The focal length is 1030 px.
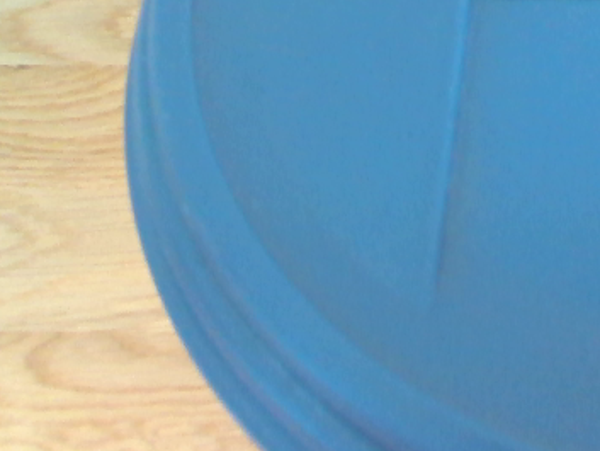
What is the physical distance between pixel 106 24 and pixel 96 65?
18 millimetres

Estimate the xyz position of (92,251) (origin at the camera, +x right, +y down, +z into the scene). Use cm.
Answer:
(-6.8, 0.8, 34.8)

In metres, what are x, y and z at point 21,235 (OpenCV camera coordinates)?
(-0.093, 0.003, 0.353)

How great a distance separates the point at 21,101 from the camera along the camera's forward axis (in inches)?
14.70

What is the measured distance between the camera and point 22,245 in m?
0.351

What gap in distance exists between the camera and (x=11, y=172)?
36.2 cm

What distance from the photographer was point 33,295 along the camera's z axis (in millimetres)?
343

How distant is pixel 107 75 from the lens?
37.4cm

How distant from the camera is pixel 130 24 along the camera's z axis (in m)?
0.382

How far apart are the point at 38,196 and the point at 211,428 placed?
10.2 cm

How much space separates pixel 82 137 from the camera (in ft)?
1.198

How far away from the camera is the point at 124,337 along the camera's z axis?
334mm

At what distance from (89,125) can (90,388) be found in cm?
9.4
